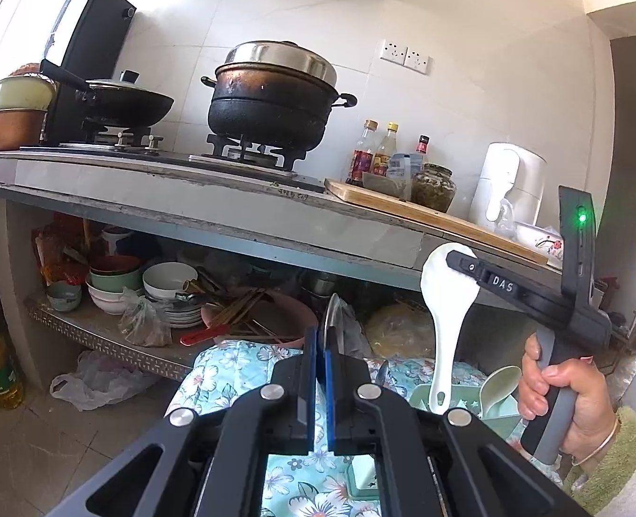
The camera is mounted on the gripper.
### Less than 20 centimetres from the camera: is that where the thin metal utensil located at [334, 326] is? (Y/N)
Y

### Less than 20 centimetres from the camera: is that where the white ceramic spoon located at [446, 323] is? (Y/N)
N

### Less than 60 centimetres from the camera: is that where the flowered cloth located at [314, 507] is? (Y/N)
Y

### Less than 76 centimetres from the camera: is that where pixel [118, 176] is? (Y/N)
Y

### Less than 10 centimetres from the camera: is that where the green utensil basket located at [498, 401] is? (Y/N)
N

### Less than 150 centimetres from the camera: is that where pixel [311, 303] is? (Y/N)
Y

